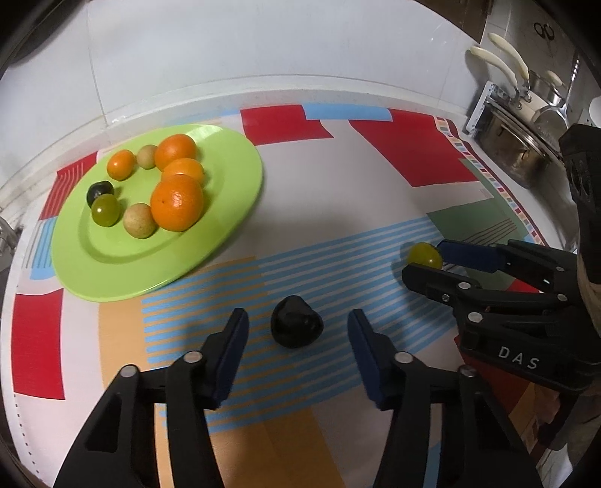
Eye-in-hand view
farther of the orange seen at (176,200) and the dark fruit seen at (297,324) = the orange
distance the lime-green plate seen at (98,263) to the dark fruit seen at (297,324) = 6.0 inches
true width of the dark fruit seen at (297,324) = 1.1 inches
range to the lime-green plate seen at (98,263) = 4.9 inches
